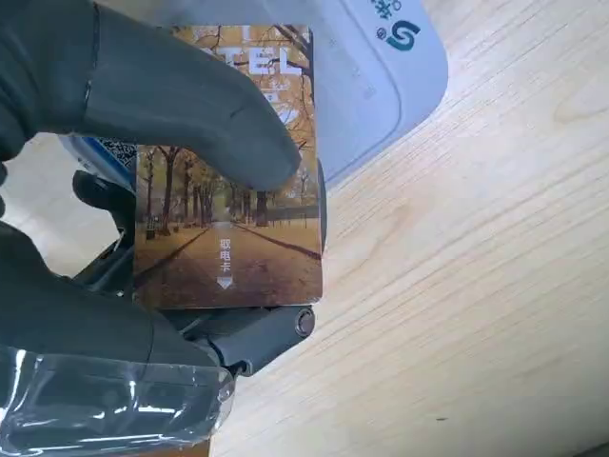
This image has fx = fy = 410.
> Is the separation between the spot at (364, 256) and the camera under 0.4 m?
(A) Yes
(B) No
A
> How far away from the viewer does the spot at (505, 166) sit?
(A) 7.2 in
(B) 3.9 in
A
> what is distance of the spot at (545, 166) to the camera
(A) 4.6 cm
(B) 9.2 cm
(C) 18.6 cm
C
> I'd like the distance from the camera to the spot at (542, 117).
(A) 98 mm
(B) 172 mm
B
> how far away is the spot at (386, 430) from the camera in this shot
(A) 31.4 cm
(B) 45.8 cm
A
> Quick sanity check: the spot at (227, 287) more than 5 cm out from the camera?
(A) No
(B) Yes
B
